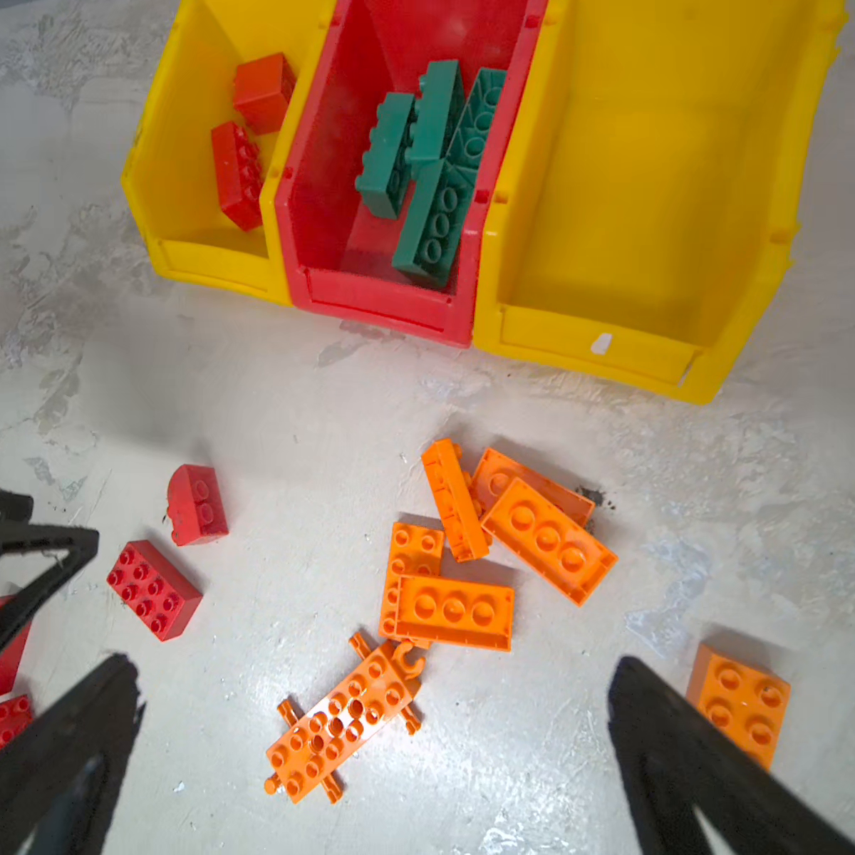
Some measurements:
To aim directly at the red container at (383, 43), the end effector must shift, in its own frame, up.
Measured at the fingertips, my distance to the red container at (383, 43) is 351 millimetres.
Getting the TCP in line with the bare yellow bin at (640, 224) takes 159 millimetres right and 57 millimetres up.
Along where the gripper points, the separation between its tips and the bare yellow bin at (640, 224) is 236 millimetres.
